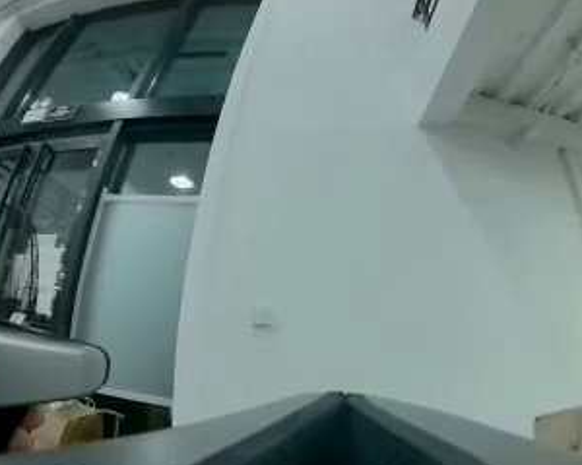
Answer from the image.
Prompt: I need to know if point (375, 198) is closer than 2 meters to the camera. Return a boolean.
Response: true

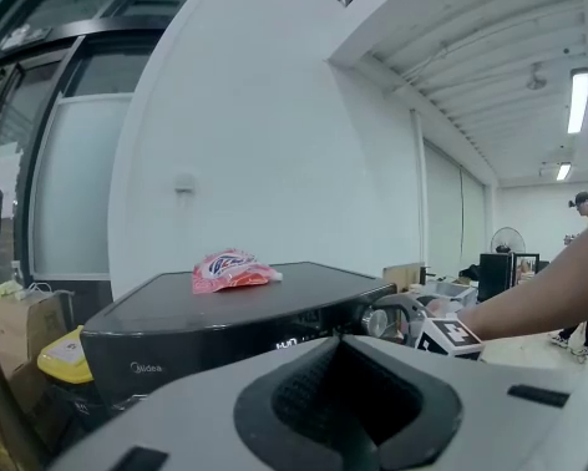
Prompt: I need to know if point (363, 167) is closer than 1 meter to the camera. Return a boolean.
Response: false

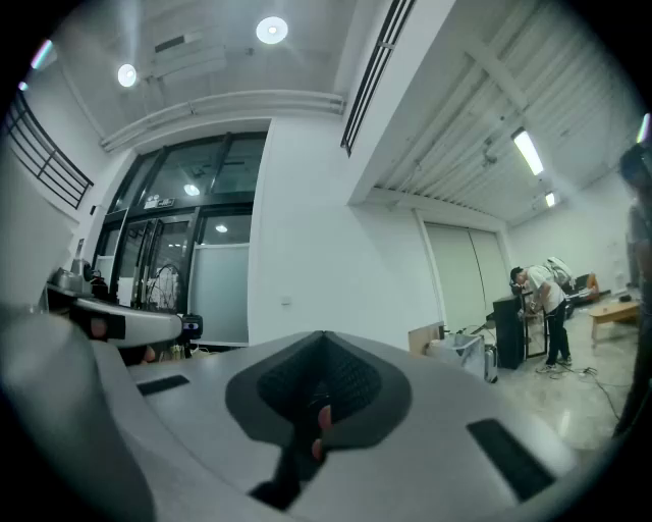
Prompt: I need to know if point (195, 264) is closer than 1 meter to the camera. Return a boolean.
Response: false

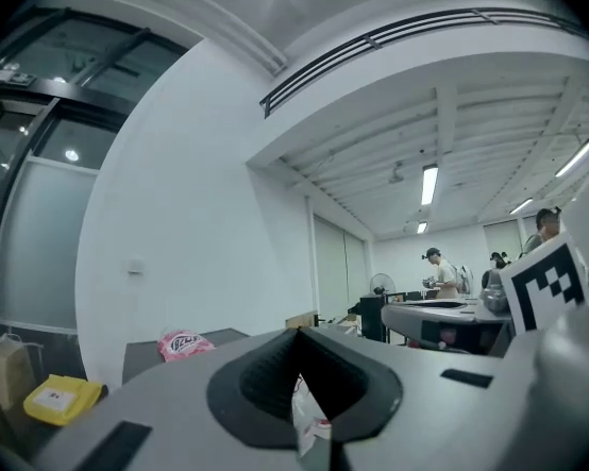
Prompt: I need to know if point (392, 203) is closer than 8 meters to the camera. Return a boolean.
Response: true

